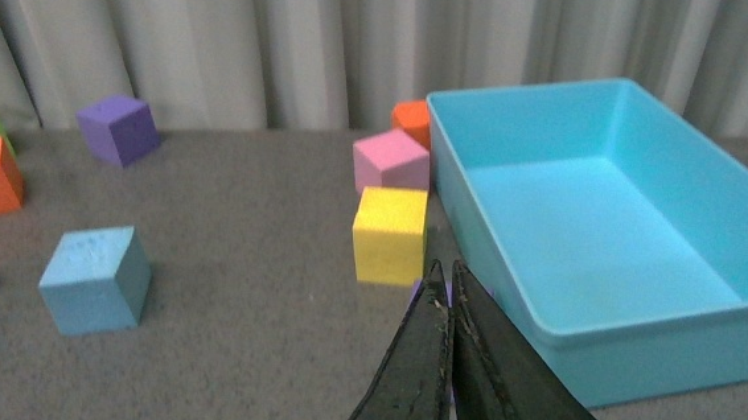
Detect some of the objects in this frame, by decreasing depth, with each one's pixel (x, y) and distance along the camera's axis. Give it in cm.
- purple cube: [119, 130], 62.2 cm
- orange cube: [412, 118], 60.8 cm
- pink cube: [390, 159], 53.1 cm
- yellow cube: [389, 225], 43.9 cm
- light blue cube: [94, 280], 39.6 cm

